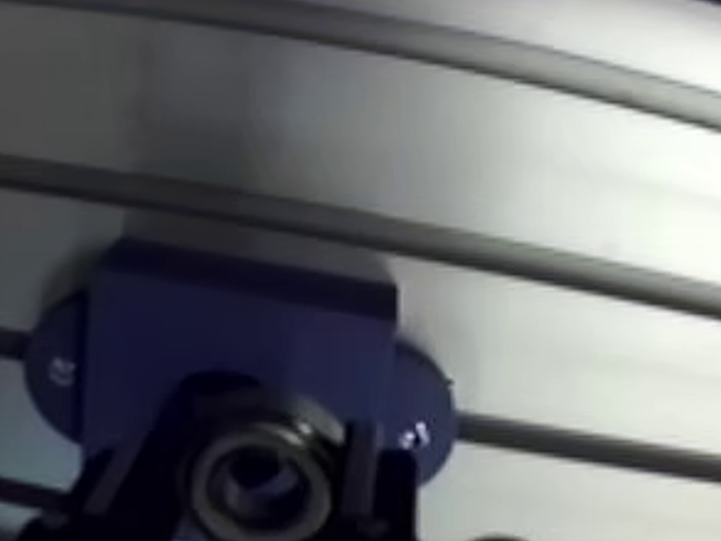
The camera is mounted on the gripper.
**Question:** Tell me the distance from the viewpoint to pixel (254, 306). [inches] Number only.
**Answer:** 8.7

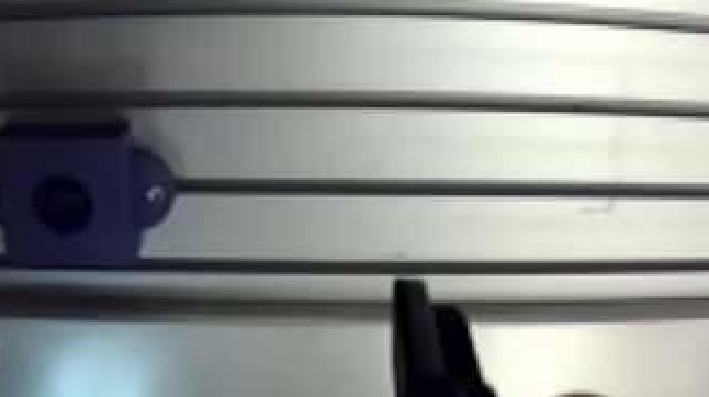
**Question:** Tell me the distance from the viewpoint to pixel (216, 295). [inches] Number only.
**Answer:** 19.2

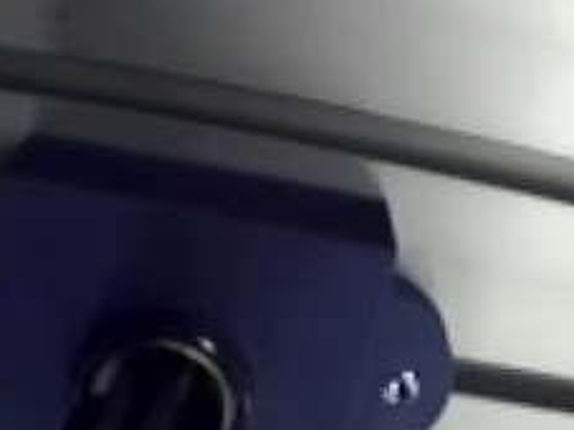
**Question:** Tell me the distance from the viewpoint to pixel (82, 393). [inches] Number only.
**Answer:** 6.9

